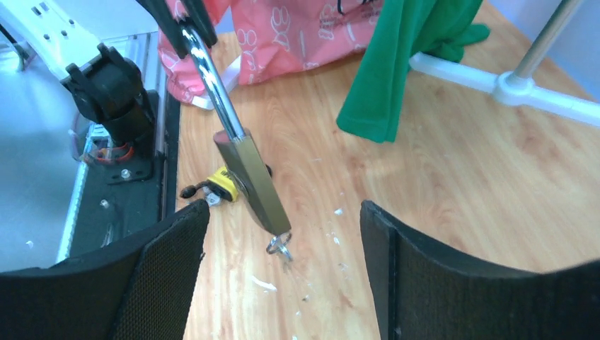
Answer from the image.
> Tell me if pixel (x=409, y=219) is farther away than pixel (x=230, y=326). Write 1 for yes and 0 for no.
1
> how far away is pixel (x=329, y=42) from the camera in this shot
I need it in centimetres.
54.8
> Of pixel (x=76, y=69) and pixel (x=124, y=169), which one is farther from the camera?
pixel (x=124, y=169)
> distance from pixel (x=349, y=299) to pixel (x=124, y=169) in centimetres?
37.6
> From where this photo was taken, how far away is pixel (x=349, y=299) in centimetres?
35.5
